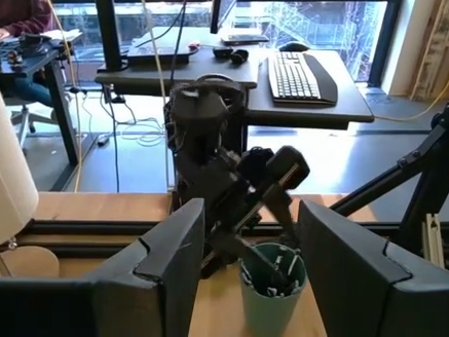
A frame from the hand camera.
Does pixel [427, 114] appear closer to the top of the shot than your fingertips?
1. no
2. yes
2

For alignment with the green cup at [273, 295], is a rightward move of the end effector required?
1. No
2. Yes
2

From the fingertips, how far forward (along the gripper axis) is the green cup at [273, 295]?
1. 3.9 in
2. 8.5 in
2

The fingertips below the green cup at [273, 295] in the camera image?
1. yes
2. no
2

